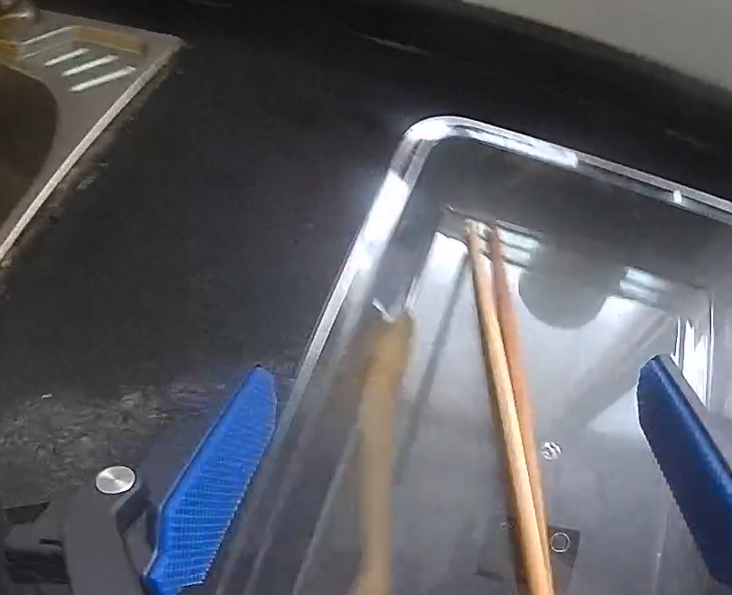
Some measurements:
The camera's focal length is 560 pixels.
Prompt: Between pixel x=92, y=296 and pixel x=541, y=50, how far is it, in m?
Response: 0.312 m

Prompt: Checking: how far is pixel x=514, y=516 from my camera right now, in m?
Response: 0.216 m

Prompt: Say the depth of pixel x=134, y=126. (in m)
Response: 0.323 m

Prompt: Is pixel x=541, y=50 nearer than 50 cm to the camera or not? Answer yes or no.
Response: Yes

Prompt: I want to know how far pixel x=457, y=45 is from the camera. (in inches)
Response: 13.7 in

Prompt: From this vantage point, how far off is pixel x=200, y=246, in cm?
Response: 28.2 cm

